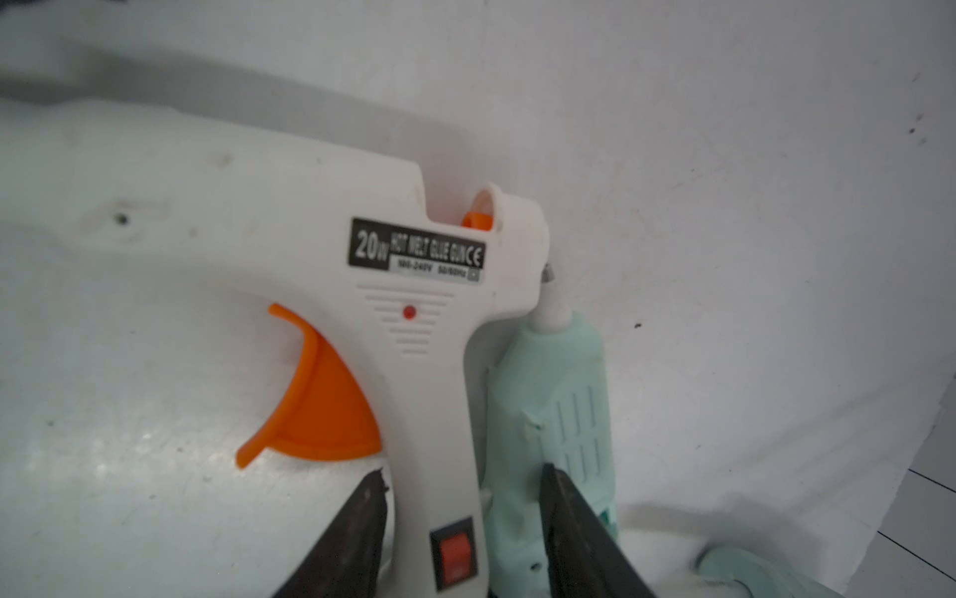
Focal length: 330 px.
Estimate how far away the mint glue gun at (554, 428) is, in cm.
9.8
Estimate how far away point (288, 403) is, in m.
0.078
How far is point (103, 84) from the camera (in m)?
0.064
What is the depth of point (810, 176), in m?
0.136
